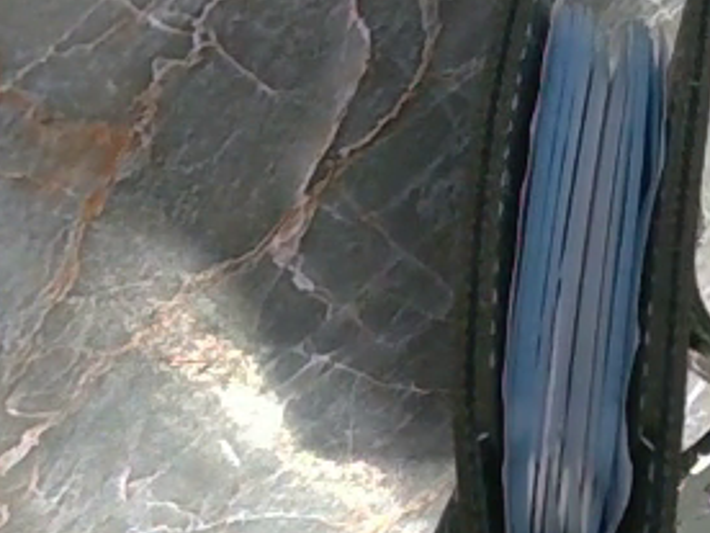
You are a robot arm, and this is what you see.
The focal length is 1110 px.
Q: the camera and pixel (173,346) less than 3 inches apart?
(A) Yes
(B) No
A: (B)
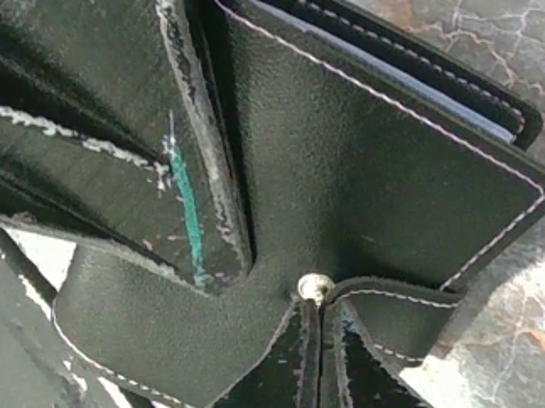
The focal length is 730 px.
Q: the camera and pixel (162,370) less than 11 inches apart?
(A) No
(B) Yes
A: (B)
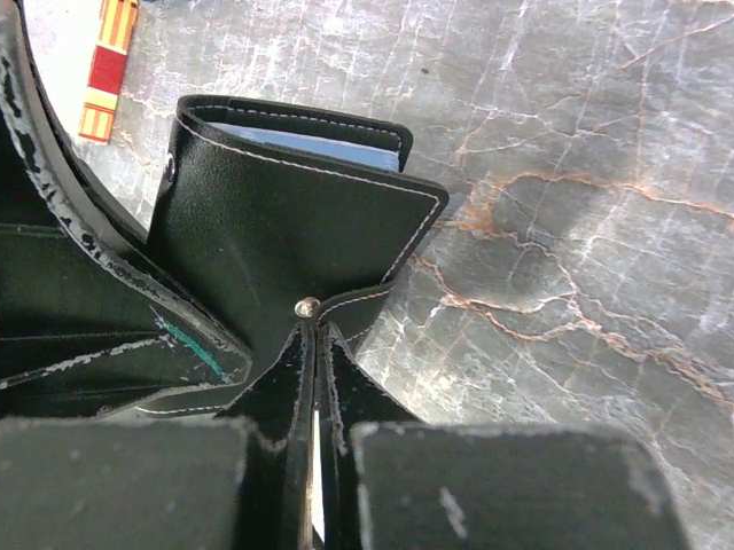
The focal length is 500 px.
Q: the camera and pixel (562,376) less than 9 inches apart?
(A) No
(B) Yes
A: (B)
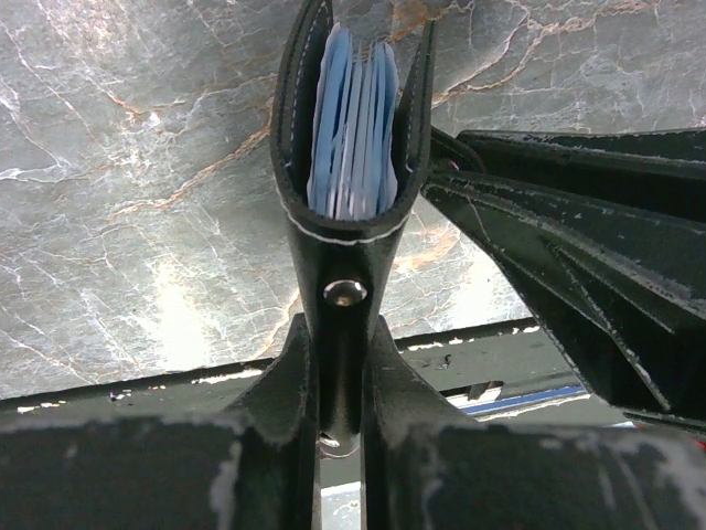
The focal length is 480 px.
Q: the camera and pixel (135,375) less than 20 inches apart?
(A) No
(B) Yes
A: (B)
